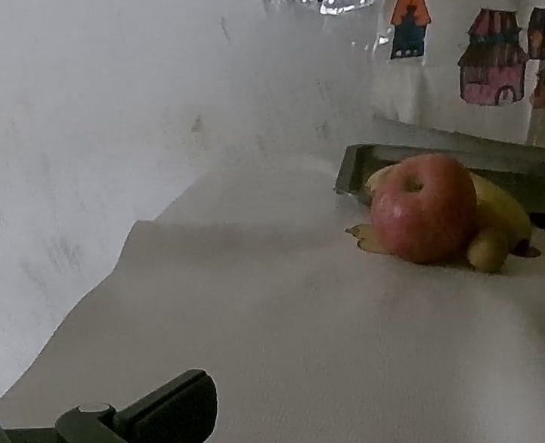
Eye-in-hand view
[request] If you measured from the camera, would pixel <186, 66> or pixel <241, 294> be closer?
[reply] pixel <241, 294>
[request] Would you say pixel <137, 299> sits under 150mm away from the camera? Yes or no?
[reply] no
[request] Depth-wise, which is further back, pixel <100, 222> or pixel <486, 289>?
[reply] pixel <100, 222>
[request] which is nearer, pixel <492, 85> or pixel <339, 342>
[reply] pixel <339, 342>
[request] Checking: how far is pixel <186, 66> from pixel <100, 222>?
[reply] about 231mm
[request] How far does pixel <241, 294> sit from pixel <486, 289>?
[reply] about 144mm
